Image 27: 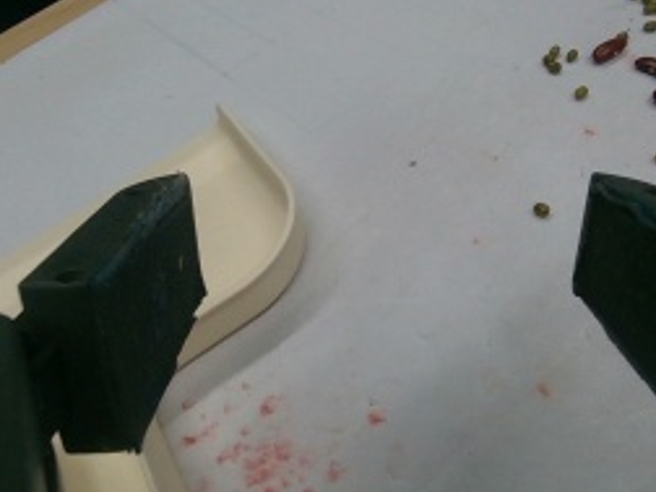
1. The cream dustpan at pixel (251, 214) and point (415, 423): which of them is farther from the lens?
The cream dustpan at pixel (251, 214) lies farther out.
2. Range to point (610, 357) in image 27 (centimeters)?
Its depth is about 14.5 centimeters.
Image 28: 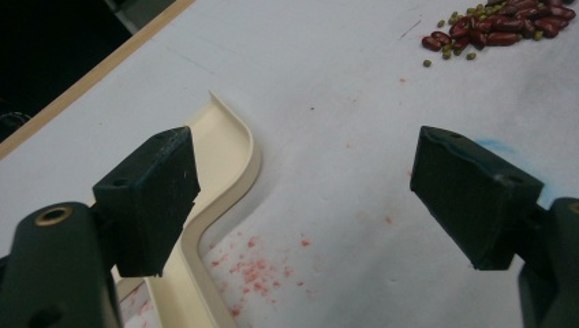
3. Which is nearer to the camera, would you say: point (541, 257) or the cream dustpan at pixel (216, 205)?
Point (541, 257), I think.
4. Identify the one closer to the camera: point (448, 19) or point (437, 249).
That's point (437, 249).
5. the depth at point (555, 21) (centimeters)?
Estimated at 17.6 centimeters.
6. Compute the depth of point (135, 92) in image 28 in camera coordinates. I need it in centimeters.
Around 30.8 centimeters.
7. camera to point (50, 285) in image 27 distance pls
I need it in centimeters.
Depth: 7.3 centimeters.
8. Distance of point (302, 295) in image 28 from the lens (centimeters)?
That's 14.6 centimeters.
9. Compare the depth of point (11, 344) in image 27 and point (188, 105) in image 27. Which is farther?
Point (188, 105) in image 27.
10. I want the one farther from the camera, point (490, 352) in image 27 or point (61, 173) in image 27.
Point (61, 173) in image 27 sits farther back.
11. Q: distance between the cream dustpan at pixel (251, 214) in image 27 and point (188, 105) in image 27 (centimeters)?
My estimate is 9.0 centimeters.
